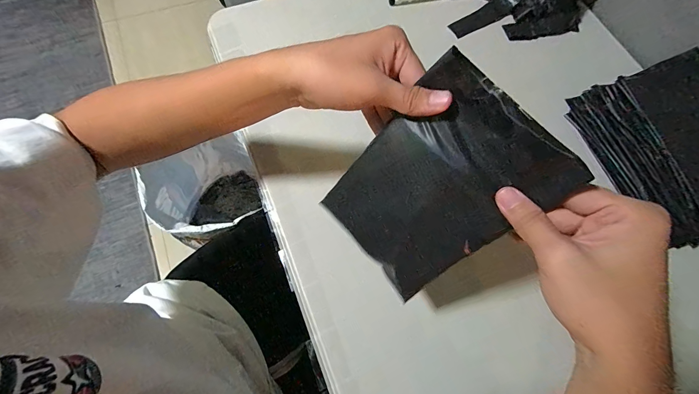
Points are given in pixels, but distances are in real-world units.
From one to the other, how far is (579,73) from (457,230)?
1.325 ft

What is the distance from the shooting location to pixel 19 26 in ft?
4.270

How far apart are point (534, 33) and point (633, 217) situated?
1.438 feet

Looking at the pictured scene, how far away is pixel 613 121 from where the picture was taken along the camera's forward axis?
1.411 feet

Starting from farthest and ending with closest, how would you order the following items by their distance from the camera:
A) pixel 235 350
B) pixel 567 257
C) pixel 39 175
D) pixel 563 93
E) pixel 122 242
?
pixel 122 242
pixel 563 93
pixel 235 350
pixel 39 175
pixel 567 257

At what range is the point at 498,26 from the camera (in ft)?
1.709

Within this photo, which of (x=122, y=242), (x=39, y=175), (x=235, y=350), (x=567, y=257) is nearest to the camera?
(x=567, y=257)

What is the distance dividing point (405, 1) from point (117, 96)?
439 mm

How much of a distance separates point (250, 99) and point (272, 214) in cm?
15.2

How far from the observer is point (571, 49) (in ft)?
1.687

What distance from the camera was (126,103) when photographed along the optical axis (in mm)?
293

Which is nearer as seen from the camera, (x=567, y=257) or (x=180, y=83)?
(x=567, y=257)

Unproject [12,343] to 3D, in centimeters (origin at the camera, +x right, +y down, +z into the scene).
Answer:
(-22.7, 9.8, 21.2)

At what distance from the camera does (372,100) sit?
0.248 meters

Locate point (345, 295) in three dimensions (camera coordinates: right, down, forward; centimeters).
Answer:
(-0.5, 10.6, 35.3)

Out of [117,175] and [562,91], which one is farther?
[117,175]

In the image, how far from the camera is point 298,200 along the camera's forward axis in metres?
0.389

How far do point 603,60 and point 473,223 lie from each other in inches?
17.90

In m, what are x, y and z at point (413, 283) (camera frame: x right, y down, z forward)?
(0.057, 0.078, 0.296)

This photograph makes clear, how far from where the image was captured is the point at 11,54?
129.0 cm

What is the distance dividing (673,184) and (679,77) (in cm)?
12.9

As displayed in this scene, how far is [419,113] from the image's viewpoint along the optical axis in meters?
0.244

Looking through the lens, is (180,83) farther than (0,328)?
Yes
